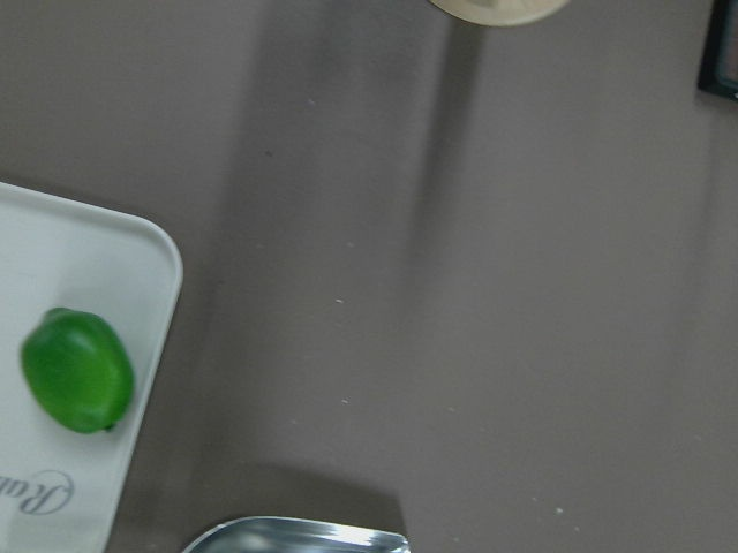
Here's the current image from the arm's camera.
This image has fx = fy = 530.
Operator: Let me check the distance from the spot at (262, 372) to the spot at (627, 294).
A. 5.3 in B. 9.7 in C. 2.9 in D. 1.6 in
Robot: B
Operator: If I'm looking through this camera, how far away is the spot at (486, 235)?
A. 7.2 in B. 50.6 in C. 26.4 in D. 13.8 in
Robot: D
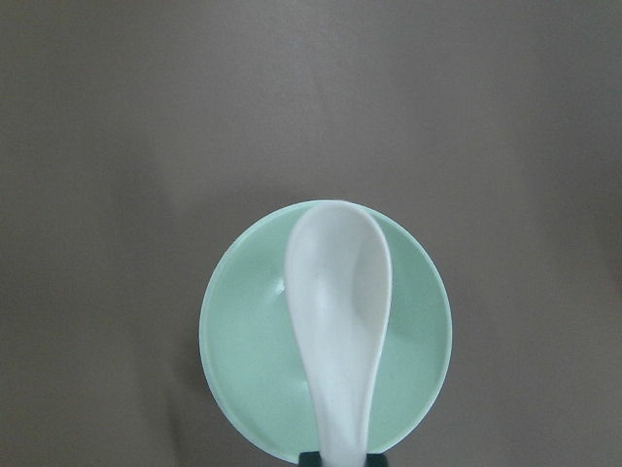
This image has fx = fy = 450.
Operator: Let me check the distance from the spot at (13, 44) to the spot at (553, 330).
A. 31.8 in B. 16.0 in
Robot: B
Operator: If I'm looking through this camera, how far away is the spot at (13, 44)?
A. 20.0 in B. 36.9 in C. 5.8 in D. 10.8 in
Robot: D
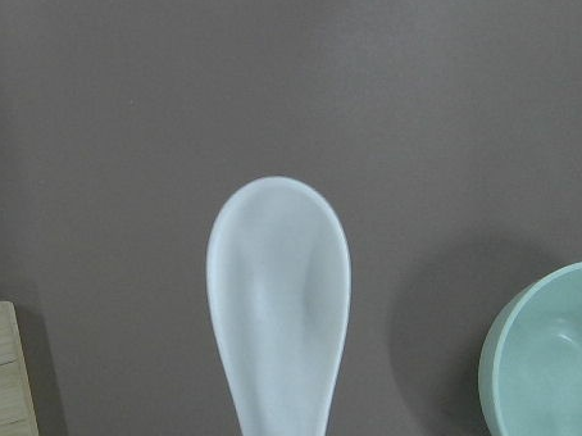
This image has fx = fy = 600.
Operator: Let me check the distance from the spot at (96, 21) to the spot at (469, 221).
A. 21.8 in B. 4.9 in C. 10.4 in D. 46.1 in
Robot: C
Operator: If I'm looking through this camera, how far away is the spot at (96, 21)?
A. 14.3 in B. 7.4 in C. 3.8 in
Robot: A
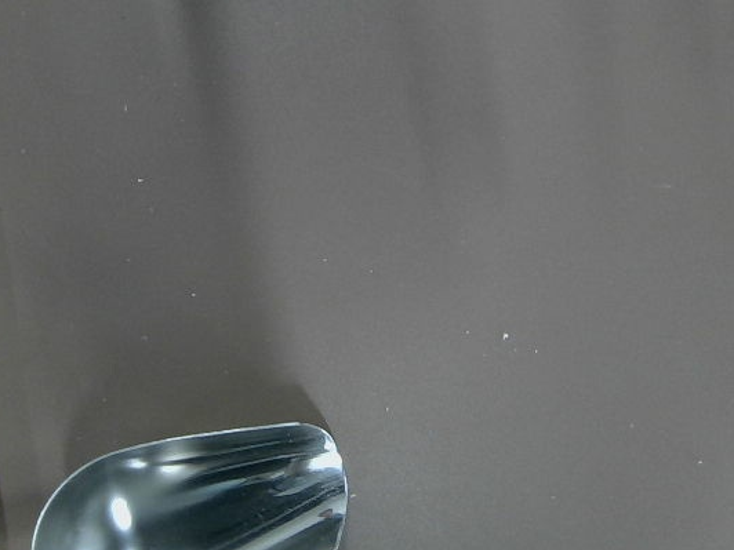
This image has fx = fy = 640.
Operator: Let me check the distance from the spot at (199, 378) to the spot at (667, 488).
A. 5.8 in B. 9.8 in
Robot: B
Operator: If I'm looking through this camera, how far away is the spot at (199, 378)?
A. 12.9 in B. 8.1 in
Robot: A
